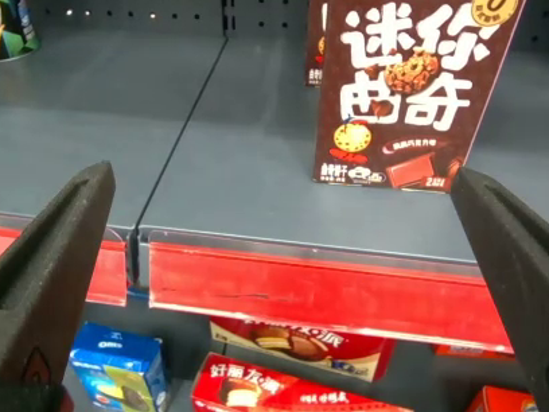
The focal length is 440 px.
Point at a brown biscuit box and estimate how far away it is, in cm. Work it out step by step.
Location: (425, 3)
Edge pixels: (328, 56), (498, 71)
Apparent size = √((498 - 328)² + (71 - 56)²) = 171 px
Actual size ≈ 8.7 cm
Distance from the camera = focal length · actual size / apparent size = 440 · 8.7 / 171 = 22.4 cm
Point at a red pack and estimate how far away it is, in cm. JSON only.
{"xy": [244, 395], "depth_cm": 48.7}
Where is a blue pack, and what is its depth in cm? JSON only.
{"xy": [115, 358], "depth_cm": 49.6}
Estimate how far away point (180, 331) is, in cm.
65.5
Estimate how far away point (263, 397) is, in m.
0.486
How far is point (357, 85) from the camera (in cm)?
24.0
